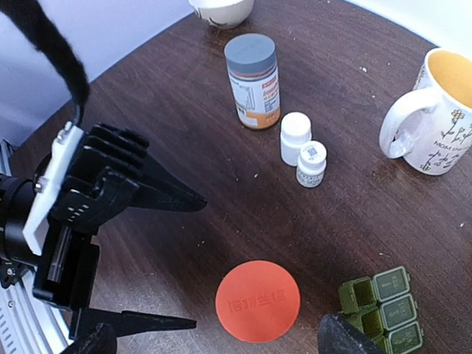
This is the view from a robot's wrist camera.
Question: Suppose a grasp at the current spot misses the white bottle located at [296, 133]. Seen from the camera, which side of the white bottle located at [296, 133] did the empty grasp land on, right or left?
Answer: Left.

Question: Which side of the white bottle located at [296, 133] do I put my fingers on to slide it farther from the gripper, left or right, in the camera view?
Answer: Left.

